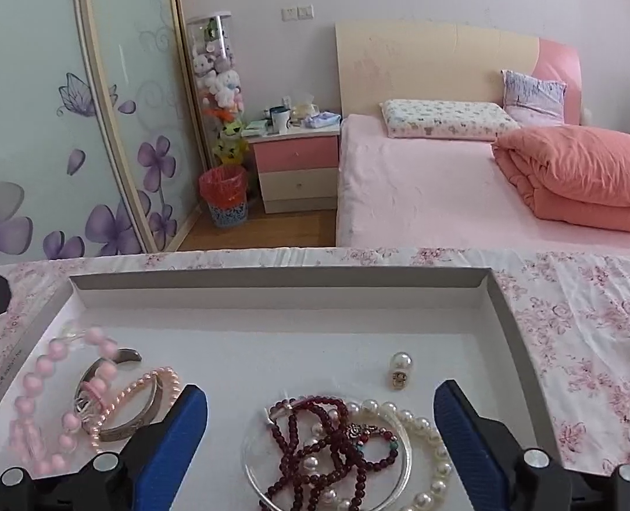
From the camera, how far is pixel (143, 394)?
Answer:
Approx. 0.187 m.
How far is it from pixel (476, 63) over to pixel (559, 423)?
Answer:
Approx. 2.039 m.
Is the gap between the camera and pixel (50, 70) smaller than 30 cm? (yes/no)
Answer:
No.
